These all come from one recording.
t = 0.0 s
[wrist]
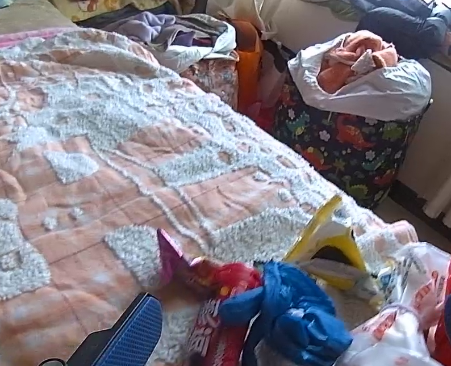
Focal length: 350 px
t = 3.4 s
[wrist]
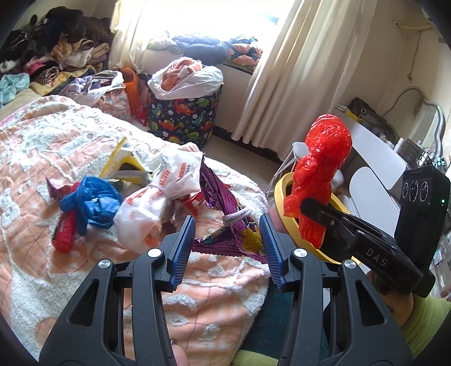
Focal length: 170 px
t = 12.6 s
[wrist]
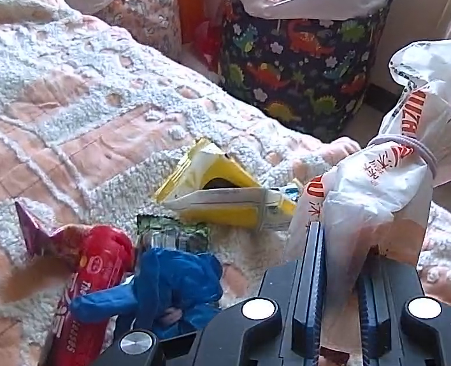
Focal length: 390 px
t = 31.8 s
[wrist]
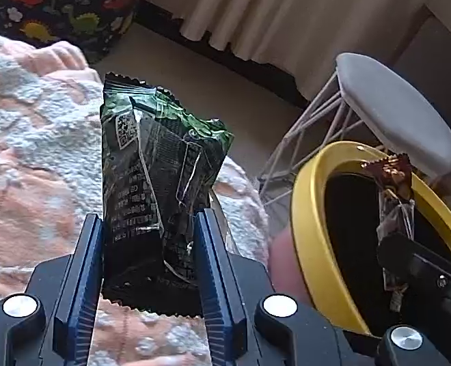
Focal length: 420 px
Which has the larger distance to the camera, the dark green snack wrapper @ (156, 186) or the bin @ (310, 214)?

the bin

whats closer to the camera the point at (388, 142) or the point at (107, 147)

the point at (107, 147)

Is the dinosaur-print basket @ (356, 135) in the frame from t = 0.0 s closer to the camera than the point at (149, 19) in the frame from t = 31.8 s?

yep

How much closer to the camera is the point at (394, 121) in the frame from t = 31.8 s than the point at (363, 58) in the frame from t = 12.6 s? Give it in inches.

13.7 inches

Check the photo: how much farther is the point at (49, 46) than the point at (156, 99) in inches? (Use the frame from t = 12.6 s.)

approximately 2.3 inches

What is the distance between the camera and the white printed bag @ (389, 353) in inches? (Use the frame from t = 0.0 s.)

approximately 6.2 inches

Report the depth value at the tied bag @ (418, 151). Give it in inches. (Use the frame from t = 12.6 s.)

approximately 4.3 inches

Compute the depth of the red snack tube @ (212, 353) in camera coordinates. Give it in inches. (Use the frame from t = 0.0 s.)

approximately 6.5 inches

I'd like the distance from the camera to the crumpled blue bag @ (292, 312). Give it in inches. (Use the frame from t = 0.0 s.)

approximately 7.6 inches

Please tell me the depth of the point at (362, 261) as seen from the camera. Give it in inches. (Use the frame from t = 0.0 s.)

approximately 10.3 inches

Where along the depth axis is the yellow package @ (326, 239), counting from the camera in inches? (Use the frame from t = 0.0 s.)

approximately 10.5 inches

